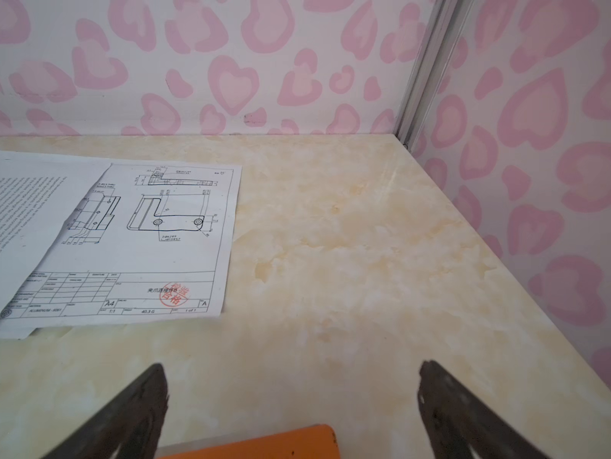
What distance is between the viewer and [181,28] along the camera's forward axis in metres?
0.323

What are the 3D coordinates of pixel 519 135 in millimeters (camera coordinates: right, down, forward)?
(239, -99, 301)

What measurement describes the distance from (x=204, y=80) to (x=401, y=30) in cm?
29.2

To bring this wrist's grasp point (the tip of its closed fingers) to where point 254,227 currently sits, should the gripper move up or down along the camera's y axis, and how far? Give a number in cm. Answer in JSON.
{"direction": "up", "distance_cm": 5.2}

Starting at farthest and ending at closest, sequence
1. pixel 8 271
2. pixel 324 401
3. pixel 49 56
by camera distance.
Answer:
pixel 49 56, pixel 8 271, pixel 324 401

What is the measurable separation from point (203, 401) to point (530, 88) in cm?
41.0

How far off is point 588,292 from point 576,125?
146 mm

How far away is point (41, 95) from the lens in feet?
1.094

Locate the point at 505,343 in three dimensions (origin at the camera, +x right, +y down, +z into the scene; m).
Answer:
(0.156, 0.083, 0.209)

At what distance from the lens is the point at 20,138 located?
31.8 centimetres

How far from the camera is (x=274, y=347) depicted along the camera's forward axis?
185 mm

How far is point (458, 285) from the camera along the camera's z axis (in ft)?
0.794

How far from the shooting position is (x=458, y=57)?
370mm

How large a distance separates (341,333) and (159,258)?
16.6cm

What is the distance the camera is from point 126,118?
1.224 ft

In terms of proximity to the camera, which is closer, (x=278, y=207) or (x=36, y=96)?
(x=278, y=207)

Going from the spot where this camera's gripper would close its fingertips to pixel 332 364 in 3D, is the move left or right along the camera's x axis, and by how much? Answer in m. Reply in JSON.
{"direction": "right", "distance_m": 0.024}

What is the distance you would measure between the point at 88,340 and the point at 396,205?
312 mm

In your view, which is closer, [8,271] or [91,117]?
[8,271]

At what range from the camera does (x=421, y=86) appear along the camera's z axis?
0.410 metres

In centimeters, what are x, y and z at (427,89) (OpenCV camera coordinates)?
(19.0, -20.6, 41.4)

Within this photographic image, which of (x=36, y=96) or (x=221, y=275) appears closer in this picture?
(x=221, y=275)

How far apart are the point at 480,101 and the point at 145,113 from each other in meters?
0.466

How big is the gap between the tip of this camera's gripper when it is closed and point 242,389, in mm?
91

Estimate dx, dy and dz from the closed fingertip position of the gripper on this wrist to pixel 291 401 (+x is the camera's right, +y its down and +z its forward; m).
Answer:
(-0.004, 0.052, 0.069)

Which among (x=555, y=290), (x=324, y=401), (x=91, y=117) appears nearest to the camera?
(x=324, y=401)

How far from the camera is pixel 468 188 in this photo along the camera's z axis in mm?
370
